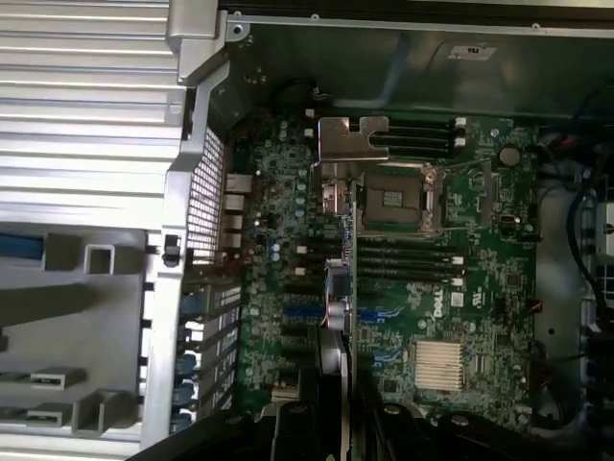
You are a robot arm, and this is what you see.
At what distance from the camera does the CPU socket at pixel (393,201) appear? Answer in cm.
37.6 cm.
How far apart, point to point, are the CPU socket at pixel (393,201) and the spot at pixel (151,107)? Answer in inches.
11.3 in.
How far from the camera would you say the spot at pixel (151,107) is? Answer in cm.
42.2 cm.
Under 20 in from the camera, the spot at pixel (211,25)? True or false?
True.
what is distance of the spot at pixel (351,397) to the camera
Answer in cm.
12.5 cm.
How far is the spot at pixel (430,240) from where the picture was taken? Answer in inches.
14.7 in.
